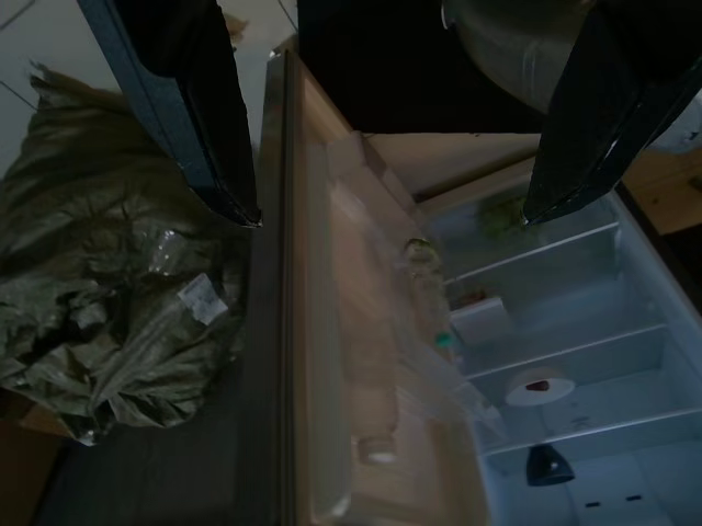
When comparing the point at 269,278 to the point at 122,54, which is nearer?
the point at 122,54

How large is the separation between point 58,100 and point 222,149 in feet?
3.41

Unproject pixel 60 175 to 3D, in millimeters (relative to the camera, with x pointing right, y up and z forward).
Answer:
(-549, 176, 804)

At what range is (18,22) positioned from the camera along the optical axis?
82.6 centimetres

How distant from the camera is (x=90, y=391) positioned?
0.87m

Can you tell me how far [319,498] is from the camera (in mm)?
425

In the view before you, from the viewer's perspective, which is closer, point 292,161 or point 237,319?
point 292,161

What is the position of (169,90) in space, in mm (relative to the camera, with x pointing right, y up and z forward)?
(-28, 27, 65)

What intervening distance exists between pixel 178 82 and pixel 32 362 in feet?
2.97

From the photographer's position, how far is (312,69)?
932mm

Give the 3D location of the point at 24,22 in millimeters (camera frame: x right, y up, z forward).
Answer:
(-631, 473, 825)

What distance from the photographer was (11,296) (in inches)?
28.70

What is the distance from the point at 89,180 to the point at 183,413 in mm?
544

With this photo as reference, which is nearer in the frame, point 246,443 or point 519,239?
point 246,443

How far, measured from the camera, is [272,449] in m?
0.43

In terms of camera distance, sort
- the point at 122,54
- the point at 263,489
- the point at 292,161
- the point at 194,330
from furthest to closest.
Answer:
the point at 194,330 → the point at 292,161 → the point at 263,489 → the point at 122,54

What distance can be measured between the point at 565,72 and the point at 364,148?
1.947ft

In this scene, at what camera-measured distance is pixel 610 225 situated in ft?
3.24

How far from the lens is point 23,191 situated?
0.81 meters

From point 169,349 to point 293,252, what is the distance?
20.00 inches

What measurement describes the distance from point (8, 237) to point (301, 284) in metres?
0.60

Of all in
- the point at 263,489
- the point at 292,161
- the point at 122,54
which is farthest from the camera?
the point at 292,161

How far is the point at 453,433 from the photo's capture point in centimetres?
78.3
